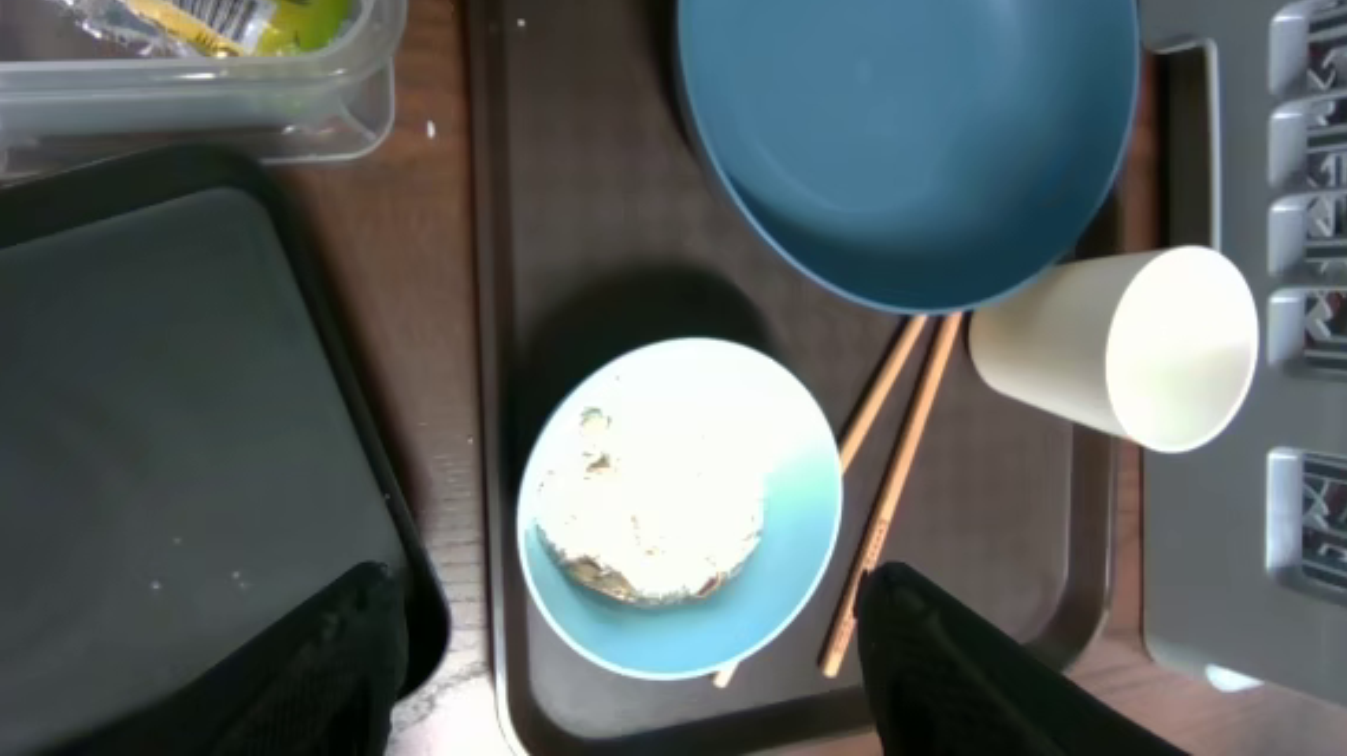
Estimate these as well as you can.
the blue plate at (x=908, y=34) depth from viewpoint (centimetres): 33.0
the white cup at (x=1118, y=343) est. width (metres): 0.068
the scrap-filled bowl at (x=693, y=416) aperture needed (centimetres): 12.0
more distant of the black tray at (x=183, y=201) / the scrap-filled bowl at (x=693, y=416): scrap-filled bowl
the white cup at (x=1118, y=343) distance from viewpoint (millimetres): 268
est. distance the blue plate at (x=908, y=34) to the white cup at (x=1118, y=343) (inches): 6.1
